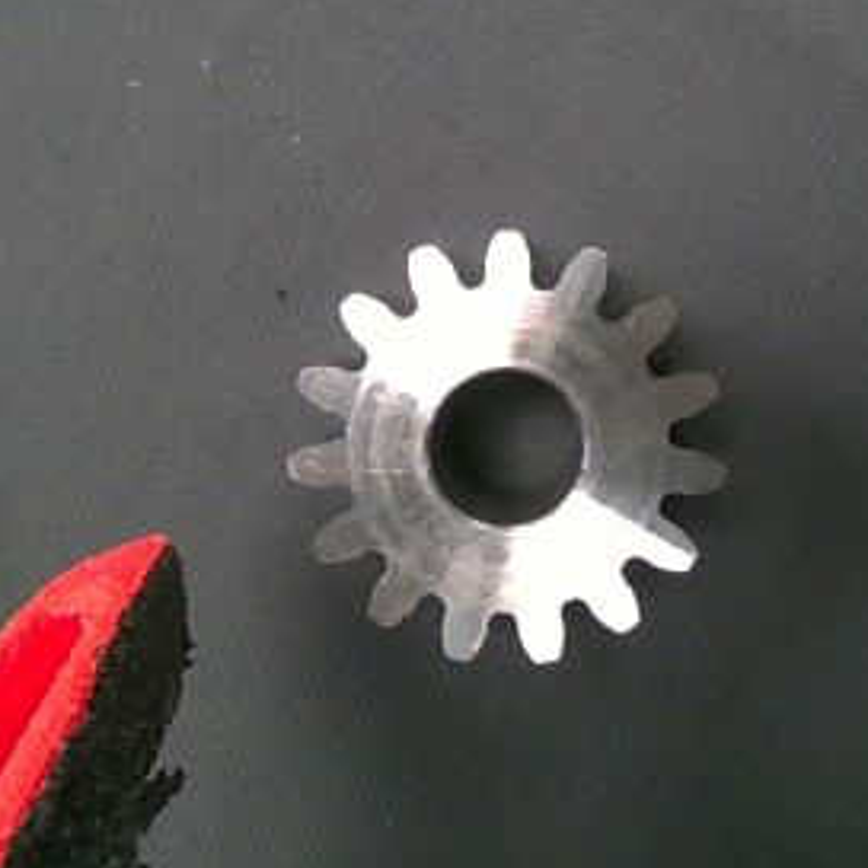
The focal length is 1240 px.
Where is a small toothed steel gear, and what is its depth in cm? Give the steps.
Position in the image: (486, 569)
Edges: (500, 612), (514, 233)
Apparent size = √((514 - 500)² + (612 - 233)²) = 379 px
Physical size ≈ 3.7 cm
Distance from the camera = focal length × physical size / apparent size = 1240 × 3.7 / 379 = 12.1 cm
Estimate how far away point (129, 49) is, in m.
0.145
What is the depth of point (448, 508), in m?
0.119
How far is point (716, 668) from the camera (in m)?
0.142
